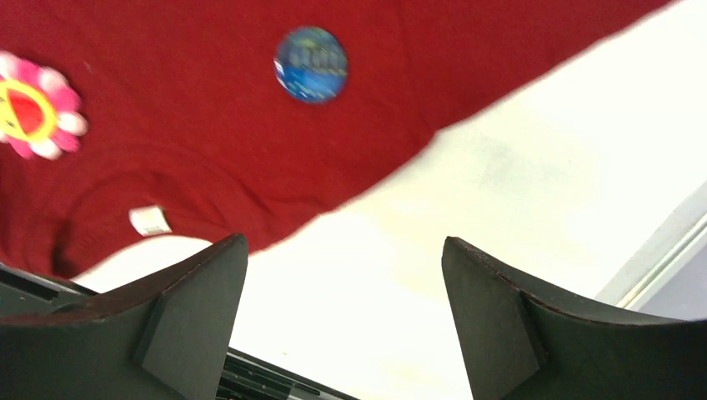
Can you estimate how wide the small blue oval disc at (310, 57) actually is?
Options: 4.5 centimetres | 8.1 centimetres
4.5 centimetres
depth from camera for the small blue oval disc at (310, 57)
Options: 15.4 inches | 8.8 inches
8.8 inches
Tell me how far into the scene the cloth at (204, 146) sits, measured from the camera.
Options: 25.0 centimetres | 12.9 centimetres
25.0 centimetres
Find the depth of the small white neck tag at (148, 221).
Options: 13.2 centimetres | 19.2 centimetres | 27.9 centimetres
27.9 centimetres
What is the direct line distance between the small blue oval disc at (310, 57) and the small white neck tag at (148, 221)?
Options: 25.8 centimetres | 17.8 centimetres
17.8 centimetres
